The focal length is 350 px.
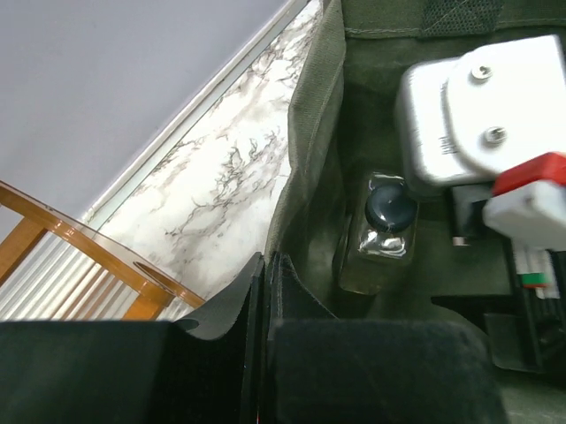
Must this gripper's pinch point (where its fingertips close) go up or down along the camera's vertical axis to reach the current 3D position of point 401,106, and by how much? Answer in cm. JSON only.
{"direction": "up", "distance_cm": 5.4}

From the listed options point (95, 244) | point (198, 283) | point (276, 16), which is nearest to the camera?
point (95, 244)

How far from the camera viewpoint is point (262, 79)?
1.695 ft

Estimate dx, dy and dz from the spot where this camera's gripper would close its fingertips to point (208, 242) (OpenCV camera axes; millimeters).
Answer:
(-90, 14, 285)

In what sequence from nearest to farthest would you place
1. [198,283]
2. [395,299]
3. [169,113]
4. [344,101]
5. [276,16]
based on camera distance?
[344,101] → [395,299] → [198,283] → [169,113] → [276,16]

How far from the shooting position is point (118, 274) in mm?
247

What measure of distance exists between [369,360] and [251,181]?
43.5 cm

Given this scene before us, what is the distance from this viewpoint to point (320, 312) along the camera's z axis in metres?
0.083

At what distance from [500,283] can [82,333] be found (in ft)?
1.439

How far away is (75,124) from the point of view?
15.39 inches

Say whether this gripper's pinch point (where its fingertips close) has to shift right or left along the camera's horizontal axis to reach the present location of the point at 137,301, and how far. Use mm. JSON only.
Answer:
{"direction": "left", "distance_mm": 102}

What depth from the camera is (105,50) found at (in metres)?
0.372

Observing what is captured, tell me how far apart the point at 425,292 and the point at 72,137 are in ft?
1.437

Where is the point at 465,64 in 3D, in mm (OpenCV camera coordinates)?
(52, -44, 100)

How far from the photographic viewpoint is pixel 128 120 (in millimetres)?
448

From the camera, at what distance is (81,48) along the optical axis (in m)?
0.350

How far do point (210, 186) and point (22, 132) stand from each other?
0.677 feet

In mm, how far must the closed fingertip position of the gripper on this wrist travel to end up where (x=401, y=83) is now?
85

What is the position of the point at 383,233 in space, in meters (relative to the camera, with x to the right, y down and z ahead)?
(0.069, 0.012, 0.247)

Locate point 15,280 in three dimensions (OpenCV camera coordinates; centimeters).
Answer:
(-32.2, 7.6, 40.8)

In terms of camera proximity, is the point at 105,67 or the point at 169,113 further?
the point at 169,113

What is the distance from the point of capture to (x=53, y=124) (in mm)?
370

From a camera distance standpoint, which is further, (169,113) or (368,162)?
(169,113)

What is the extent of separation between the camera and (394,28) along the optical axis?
0.583 feet

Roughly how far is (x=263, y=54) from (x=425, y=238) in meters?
0.364

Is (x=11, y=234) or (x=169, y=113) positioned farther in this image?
(x=169, y=113)

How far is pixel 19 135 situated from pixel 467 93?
0.409m
